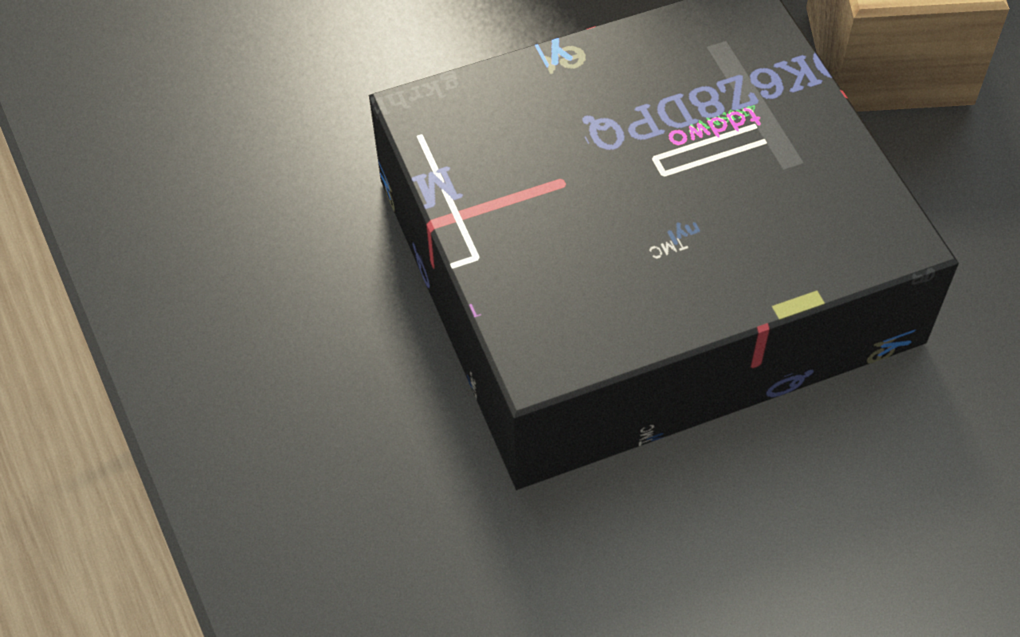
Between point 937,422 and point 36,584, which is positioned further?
point 36,584

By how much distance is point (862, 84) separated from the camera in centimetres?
31.7

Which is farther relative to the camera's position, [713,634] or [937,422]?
[937,422]

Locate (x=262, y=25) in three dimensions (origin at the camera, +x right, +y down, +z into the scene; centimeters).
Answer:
(-5.5, -6.6, 34.2)

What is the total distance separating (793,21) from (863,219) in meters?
0.049

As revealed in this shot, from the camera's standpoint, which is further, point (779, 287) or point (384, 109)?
point (384, 109)

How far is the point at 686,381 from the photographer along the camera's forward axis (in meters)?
0.267

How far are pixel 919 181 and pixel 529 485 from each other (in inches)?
4.19

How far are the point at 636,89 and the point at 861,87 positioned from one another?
5.5cm

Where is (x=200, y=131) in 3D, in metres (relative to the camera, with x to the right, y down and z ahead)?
(-0.066, -0.040, 0.325)

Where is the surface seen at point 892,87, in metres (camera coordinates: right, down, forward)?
(0.080, -0.048, 0.318)

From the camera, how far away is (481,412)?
0.286 metres

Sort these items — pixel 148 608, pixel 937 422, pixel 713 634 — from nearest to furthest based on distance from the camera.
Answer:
pixel 713 634, pixel 937 422, pixel 148 608

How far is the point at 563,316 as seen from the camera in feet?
0.868

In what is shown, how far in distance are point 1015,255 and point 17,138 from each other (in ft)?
0.683

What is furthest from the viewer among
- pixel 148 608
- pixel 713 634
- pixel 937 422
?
pixel 148 608

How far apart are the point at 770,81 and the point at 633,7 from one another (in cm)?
6.0

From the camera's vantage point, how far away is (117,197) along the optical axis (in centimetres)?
31.6

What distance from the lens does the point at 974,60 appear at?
313 millimetres

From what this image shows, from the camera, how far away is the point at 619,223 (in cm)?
27.5

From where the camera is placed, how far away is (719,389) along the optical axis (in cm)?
27.5

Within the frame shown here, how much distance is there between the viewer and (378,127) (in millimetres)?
294

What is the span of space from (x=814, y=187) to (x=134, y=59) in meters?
0.153
